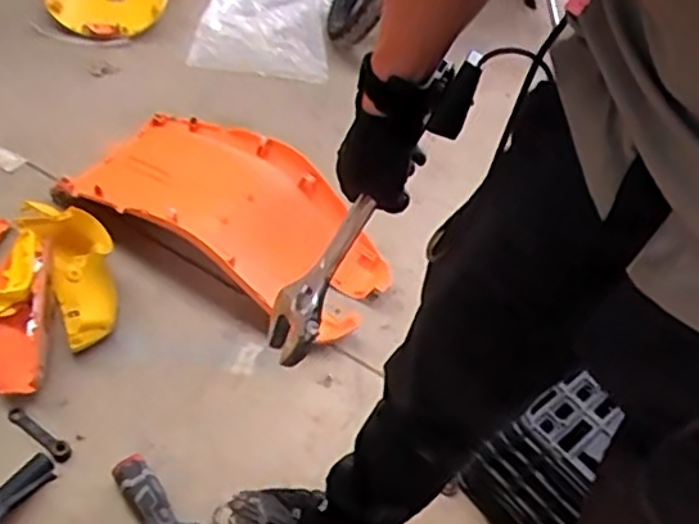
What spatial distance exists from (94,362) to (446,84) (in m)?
0.853

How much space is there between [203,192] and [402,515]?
71.2 centimetres

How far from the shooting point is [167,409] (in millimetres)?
1196

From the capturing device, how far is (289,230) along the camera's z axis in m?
1.399

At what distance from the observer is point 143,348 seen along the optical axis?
122.4cm

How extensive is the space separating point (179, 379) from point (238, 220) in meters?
0.326

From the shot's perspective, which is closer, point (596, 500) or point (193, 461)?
point (596, 500)

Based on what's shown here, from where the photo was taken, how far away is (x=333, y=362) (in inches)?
51.34

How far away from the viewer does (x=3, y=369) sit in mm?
1166

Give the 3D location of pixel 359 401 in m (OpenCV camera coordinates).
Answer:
(0.016, 0.237, 1.253)

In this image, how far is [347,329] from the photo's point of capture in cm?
133.9

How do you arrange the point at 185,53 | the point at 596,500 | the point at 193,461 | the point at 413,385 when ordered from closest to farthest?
the point at 596,500 < the point at 413,385 < the point at 193,461 < the point at 185,53

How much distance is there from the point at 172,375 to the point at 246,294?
0.218 meters

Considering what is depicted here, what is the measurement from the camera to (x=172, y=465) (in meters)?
1.136

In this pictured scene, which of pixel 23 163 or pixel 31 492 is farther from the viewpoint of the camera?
pixel 23 163

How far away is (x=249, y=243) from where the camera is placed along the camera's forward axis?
1343mm

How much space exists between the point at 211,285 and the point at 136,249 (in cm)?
14.6

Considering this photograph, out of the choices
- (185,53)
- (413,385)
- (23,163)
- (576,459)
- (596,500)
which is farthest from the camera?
(185,53)

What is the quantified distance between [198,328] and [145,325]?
91 mm

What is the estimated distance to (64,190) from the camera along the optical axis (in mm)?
1415

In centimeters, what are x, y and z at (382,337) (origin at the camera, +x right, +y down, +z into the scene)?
(6.1, 14.0, 137.2)

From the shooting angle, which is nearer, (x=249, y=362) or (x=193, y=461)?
(x=193, y=461)

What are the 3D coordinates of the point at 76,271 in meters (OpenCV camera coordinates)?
(-0.486, 0.017, 1.310)
